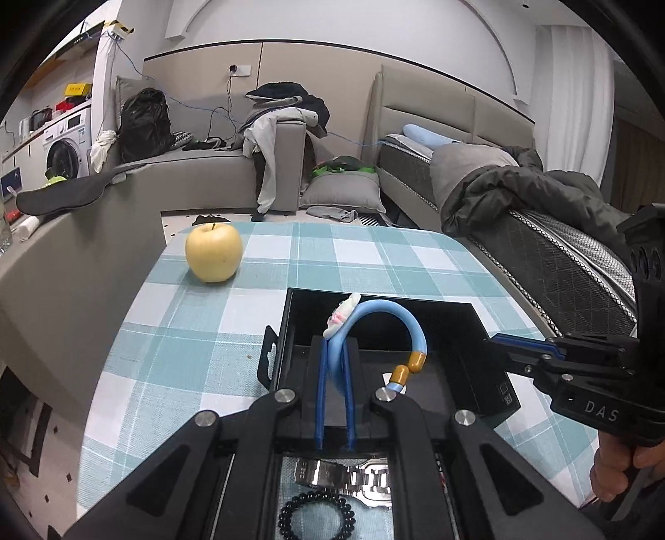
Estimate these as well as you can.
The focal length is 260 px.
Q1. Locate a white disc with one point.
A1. I don't see any white disc in this image.

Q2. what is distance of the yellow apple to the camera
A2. I'd say 27.1 centimetres.

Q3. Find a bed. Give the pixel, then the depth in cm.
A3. <540, 232>, 51.4 centimetres

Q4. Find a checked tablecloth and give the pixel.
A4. <374, 253>

